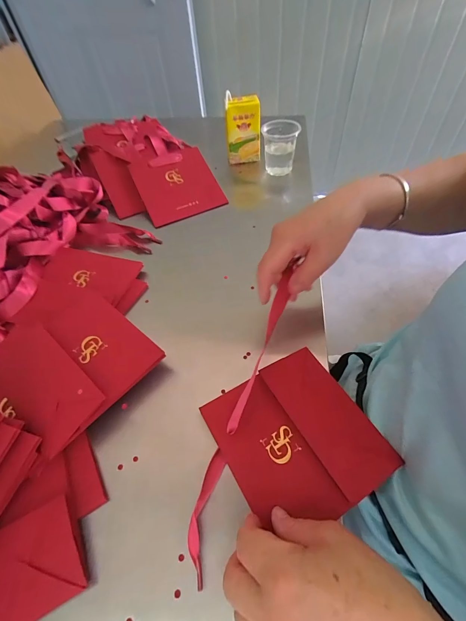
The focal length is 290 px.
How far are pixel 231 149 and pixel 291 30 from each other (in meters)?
0.43

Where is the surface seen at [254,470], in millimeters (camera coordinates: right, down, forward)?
(20, 145, 264)

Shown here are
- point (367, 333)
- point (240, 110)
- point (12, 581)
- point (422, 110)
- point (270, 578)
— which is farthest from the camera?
point (367, 333)

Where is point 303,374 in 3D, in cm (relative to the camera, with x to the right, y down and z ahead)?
(7.6, 6.8, 31.2)

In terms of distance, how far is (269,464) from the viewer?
26.7 cm

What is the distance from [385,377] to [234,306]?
28.1 cm

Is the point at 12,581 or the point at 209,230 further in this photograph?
the point at 209,230

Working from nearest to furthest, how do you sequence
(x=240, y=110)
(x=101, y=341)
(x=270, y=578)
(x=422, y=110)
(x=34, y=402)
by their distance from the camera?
(x=270, y=578)
(x=34, y=402)
(x=101, y=341)
(x=422, y=110)
(x=240, y=110)

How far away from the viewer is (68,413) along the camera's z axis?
0.28m

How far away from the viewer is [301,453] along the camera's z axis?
0.27 meters

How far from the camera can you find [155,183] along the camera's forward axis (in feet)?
1.74

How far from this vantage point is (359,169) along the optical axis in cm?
48.3

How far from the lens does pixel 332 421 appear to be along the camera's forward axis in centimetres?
28.6

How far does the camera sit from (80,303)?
367 millimetres

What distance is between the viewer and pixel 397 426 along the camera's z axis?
0.26m

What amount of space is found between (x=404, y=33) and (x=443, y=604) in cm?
57.3

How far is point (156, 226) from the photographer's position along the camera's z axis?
1.668 feet

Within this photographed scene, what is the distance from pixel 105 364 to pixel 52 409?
6.2 centimetres

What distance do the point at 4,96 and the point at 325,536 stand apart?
159.2 centimetres

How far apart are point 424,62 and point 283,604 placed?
583mm

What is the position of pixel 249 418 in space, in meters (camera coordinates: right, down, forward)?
(0.016, 0.108, 0.289)

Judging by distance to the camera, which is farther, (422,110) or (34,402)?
(422,110)

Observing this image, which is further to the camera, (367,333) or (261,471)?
(367,333)
